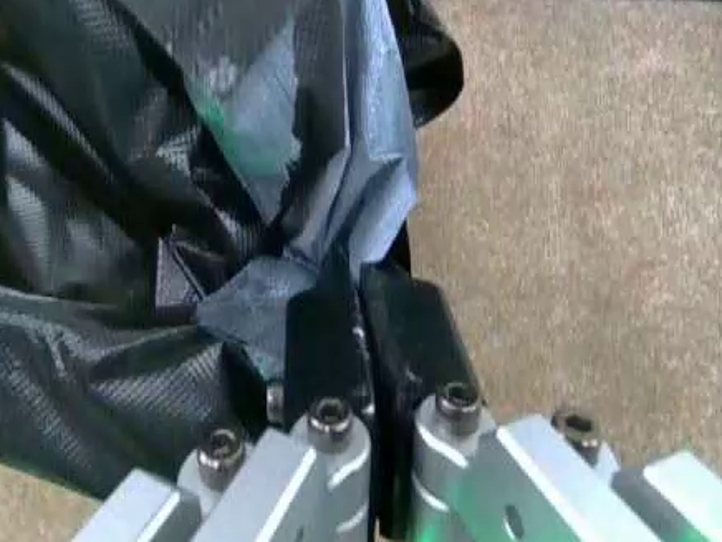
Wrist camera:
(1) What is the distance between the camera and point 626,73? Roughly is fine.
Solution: 509 mm
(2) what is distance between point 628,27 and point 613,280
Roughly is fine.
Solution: 204 mm
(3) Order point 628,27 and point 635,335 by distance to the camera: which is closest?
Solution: Point 635,335
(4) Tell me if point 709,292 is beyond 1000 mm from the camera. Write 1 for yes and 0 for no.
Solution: 0
